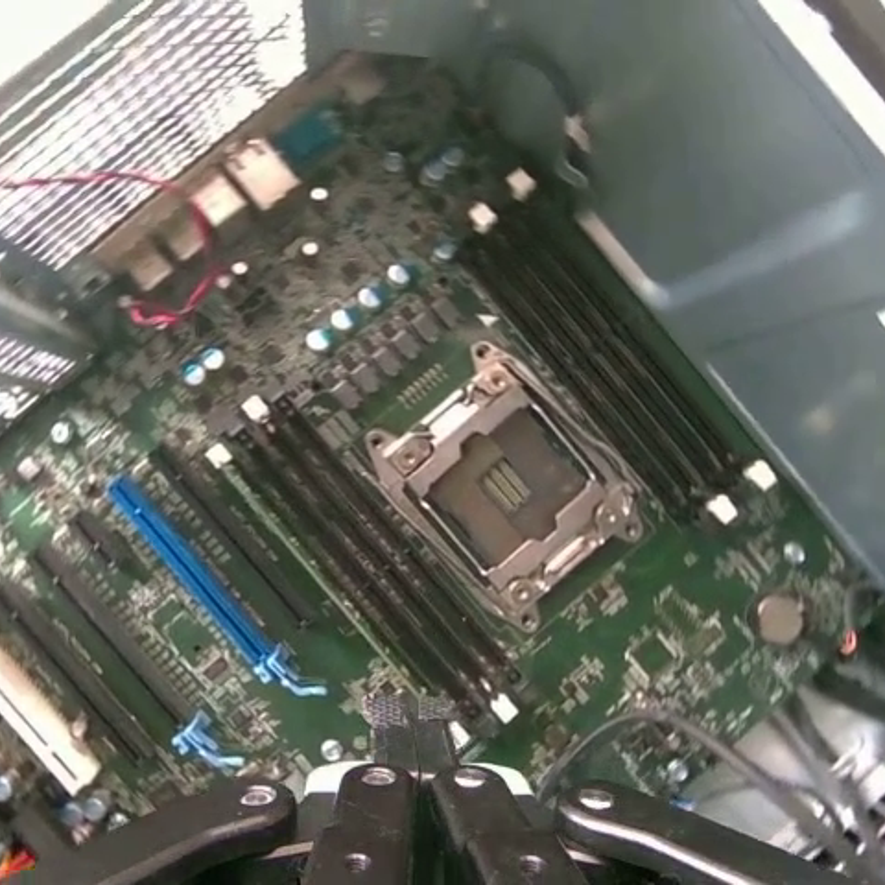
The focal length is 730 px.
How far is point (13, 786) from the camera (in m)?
0.279
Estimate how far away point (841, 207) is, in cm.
18.5
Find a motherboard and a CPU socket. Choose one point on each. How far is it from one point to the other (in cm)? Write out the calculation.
Motherboard: at (421, 460), depth ≈ 28.9 cm
CPU socket: at (515, 489), depth ≈ 29.5 cm
Gap across the image ≈ 4.0 cm
Depth gap = 29.5 - 28.9 = 0.6 cm
Distance = sqrt(gap across the image^2 + depth gap^2) = sqrt(4.0^2 + 0.6^2) = 4.0 cm
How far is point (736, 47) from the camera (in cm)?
17.8
